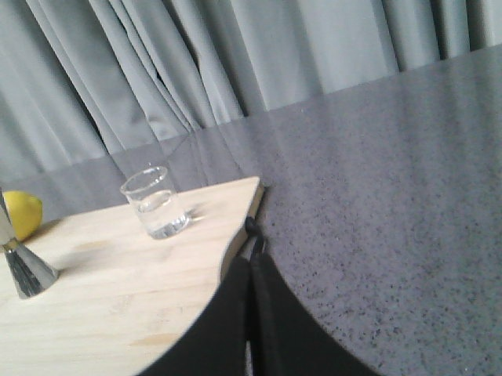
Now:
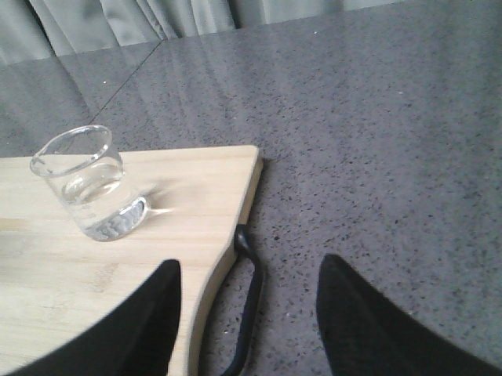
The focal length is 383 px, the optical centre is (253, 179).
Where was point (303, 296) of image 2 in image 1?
[289, 247]
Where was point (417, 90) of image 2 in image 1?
[368, 133]
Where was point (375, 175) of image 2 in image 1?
[337, 182]
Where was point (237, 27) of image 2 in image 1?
[245, 115]
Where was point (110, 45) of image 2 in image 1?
[151, 141]
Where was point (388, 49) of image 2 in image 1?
[351, 113]
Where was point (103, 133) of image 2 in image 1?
[162, 171]
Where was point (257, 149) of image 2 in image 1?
[259, 178]
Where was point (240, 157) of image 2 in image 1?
[247, 184]
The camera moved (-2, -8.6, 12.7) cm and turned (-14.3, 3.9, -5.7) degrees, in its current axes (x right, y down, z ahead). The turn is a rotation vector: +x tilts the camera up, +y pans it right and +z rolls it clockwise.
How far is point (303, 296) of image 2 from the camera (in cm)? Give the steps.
Match in image 1: (289, 247)
Lens distortion: small
Without the rotation = (289, 247) rotated by (14.3, -3.9, 5.7) degrees = (260, 153)
Parallax in y = 153 − 296 = -143 px
Pixels from centre = 153 − 179 = -26 px
Depth = (focal length × move down − pixels from centre × move ahead) / parallax = (383 × (-8.6) − (-26) × 12.7) / (-143) = (-3293.8 − (-330.2)) / (-143) = -2963.6 / (-143) = 20.7 cm
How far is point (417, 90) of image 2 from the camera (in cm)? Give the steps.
Match in image 1: (368, 133)
Lens distortion: small
Without the rotation = (368, 133) rotated by (14.3, -3.9, 5.7) degrees = (355, 44)
Parallax in x = 355 − 417 = -62 px
Pixels from centre = 355 − 253 = 102 px
Depth = (focal length × move right − pixels from centre × move ahead) / parallax = (383 × (-2) − 102 × 12.7) / (-62) = (-766 − 1295.4) / (-62) = -2061.4 / (-62) = 33.2 cm
